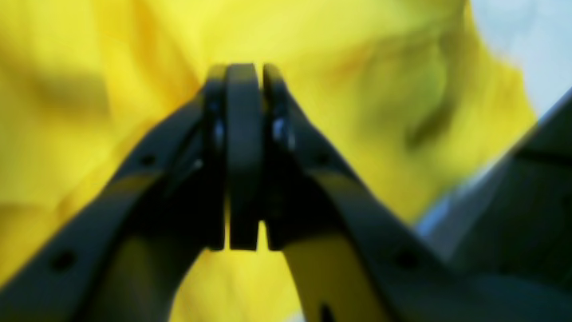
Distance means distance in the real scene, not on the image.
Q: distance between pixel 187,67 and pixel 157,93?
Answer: Somewhere around 17 millimeters.
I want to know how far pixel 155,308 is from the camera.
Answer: Close to 86 millimeters.
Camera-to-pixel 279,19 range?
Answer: 193 millimeters.
